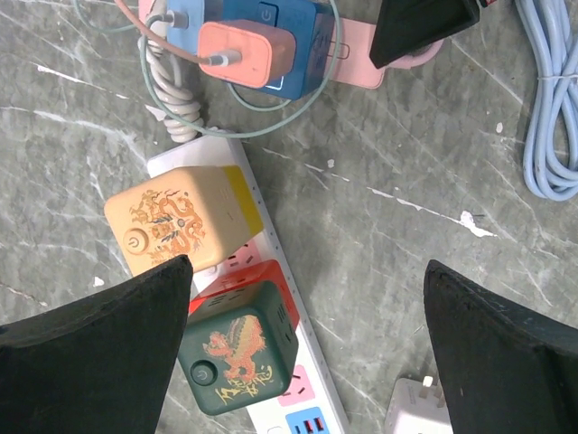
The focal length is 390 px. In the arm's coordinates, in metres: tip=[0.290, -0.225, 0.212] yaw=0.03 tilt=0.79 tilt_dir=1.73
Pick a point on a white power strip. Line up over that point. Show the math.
White power strip: at (208, 151)
Where the gripper would land: (344, 215)
Offset right in the picture ≈ -0.111 m
Offset up in the picture ≈ 0.053 m
Picture right, in the arm's axes = (cos(yaw), sin(yaw)) = (cos(0.03), sin(0.03)) = (1.000, 0.030)
Picture up, in the arm's axes = (-sin(yaw), cos(yaw)) = (-0.030, 1.000)
Move = offset right * picture right + offset up * picture up = -0.111 * (1.000, 0.030) + 0.053 * (-0.030, 1.000) = (-0.113, 0.050) m
New position = tip + move = (0.290, -0.225) + (-0.113, 0.050) = (0.177, -0.175) m
Distance to move = sqrt((-0.113)^2 + 0.050^2) = 0.124 m
Lined up before moving (within 0.02 m)? 0.124 >= 0.02, so no
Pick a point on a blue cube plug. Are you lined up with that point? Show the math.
Blue cube plug: at (303, 17)
Where the gripper would land: (344, 215)
Offset right in the picture ≈ -0.018 m
Offset up in the picture ≈ 0.127 m
Picture right, in the arm's axes = (cos(yaw), sin(yaw)) = (cos(0.03), sin(0.03)) = (1.000, 0.030)
Picture up, in the arm's axes = (-sin(yaw), cos(yaw)) = (-0.030, 1.000)
Move = offset right * picture right + offset up * picture up = -0.018 * (1.000, 0.030) + 0.127 * (-0.030, 1.000) = (-0.022, 0.126) m
New position = tip + move = (0.290, -0.225) + (-0.022, 0.126) = (0.268, -0.099) m
Distance to move = sqrt((-0.022)^2 + 0.126^2) = 0.128 m
Lined up (within 0.02 m)? 0.128 >= 0.02, so no
